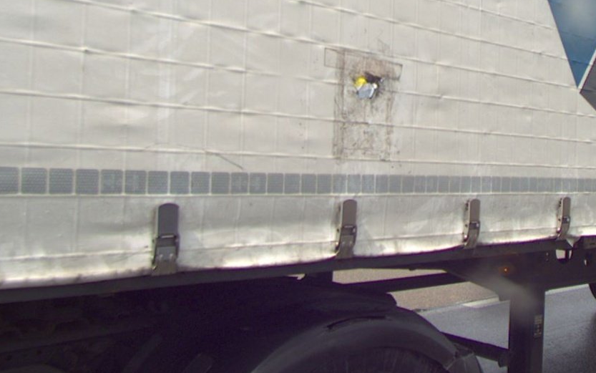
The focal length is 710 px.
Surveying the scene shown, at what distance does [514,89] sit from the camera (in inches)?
98.3

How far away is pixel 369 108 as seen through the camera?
1.89 metres

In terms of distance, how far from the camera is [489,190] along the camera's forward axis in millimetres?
2245

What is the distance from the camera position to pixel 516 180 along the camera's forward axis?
242cm

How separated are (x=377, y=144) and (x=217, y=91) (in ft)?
1.94

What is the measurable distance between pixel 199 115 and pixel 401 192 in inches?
30.3

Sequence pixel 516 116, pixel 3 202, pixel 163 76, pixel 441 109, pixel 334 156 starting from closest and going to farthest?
pixel 3 202 → pixel 163 76 → pixel 334 156 → pixel 441 109 → pixel 516 116

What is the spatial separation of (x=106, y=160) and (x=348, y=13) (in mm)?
712

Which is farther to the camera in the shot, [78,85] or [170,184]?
[170,184]

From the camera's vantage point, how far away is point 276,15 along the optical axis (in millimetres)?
1698

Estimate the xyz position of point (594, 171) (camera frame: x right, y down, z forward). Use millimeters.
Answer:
(1144, -54, 2654)

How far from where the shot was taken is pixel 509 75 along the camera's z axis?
246 cm

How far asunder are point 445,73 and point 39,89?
3.85ft

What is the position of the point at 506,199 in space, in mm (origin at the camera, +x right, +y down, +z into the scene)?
(729, 43, 2429)

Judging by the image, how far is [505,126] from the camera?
246 centimetres

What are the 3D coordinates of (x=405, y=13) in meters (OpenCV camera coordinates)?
(0.31, -0.48, 2.03)

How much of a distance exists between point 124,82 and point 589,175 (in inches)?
72.4

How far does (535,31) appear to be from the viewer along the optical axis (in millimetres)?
2520

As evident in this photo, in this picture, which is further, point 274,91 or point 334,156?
point 334,156

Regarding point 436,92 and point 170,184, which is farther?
point 436,92

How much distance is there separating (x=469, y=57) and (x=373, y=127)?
0.48 metres

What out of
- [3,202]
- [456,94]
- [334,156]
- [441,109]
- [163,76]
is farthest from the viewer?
[456,94]

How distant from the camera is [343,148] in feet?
6.13
